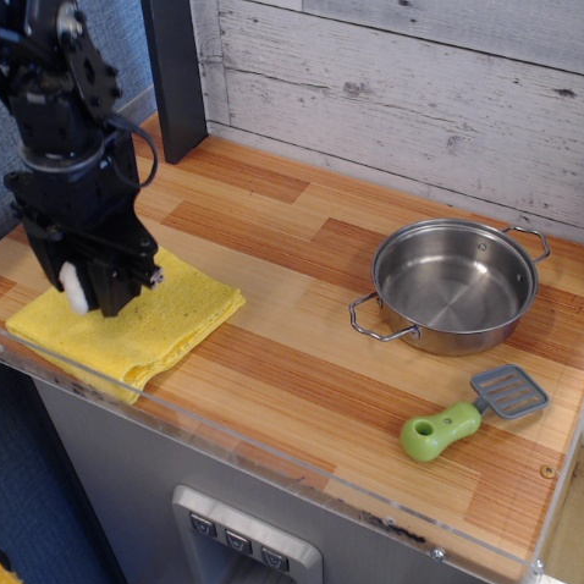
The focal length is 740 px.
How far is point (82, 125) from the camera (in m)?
0.352
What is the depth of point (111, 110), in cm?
36.8
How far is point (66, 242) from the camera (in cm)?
41.8
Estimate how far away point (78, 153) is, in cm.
35.5
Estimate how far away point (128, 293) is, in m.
0.436
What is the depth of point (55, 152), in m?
0.355
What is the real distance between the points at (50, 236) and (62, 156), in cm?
7.1
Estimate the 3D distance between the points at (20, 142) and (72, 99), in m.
0.045
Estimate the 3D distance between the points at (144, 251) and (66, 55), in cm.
10.5
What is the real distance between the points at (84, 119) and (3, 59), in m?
0.049
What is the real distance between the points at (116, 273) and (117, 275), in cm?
0.2
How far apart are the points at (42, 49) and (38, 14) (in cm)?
1.3
